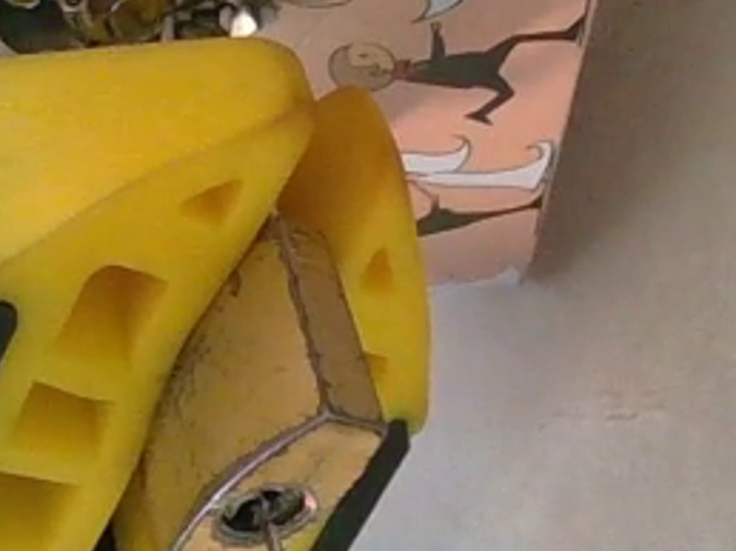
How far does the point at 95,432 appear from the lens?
11.5 cm

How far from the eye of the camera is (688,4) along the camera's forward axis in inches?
8.72

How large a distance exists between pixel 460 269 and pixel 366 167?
12.3 centimetres

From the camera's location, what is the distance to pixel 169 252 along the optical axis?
10.9 cm

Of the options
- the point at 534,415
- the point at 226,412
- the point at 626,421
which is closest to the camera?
the point at 226,412

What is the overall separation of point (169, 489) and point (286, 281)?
24mm

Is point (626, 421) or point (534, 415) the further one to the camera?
point (534, 415)

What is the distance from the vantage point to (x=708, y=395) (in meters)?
0.202

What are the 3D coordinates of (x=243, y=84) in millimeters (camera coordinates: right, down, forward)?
(-13, -19, 114)

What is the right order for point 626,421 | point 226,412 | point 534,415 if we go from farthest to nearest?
point 534,415 > point 626,421 > point 226,412

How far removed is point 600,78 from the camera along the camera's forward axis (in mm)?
245

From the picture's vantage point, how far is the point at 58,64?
0.120m

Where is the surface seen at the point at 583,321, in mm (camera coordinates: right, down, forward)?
(46, 10, 238)

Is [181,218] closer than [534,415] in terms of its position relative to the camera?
Yes

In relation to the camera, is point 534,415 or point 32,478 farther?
point 534,415

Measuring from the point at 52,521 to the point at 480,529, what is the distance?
16.1cm

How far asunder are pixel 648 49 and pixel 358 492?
13.2cm

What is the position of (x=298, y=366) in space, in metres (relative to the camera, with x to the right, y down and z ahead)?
(-0.006, 0.009, 0.104)

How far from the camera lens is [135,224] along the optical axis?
0.107m

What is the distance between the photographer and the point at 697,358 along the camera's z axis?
0.206m

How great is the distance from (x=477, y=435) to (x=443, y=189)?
8.7 centimetres

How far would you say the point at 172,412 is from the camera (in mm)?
115

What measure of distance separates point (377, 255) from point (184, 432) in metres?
0.028
